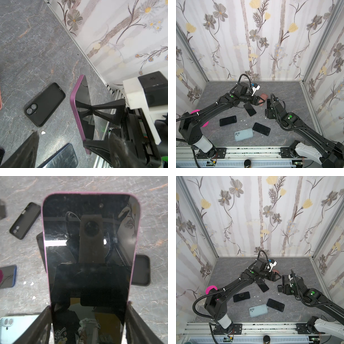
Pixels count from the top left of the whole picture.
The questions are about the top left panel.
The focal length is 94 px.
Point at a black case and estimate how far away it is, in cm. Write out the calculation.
Position in the image: (45, 104)
Edge pixels: (30, 119), (62, 89)
Size in the image = sqrt((62 - 30)**2 + (119 - 89)**2) = 44 px
Real size ~ 15.1 cm
Depth = focal length * real size / size in the image = 94 * 15.1 / 44 = 32.3 cm
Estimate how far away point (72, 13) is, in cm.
56.9
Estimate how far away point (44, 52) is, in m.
0.401
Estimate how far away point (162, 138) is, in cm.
14.6
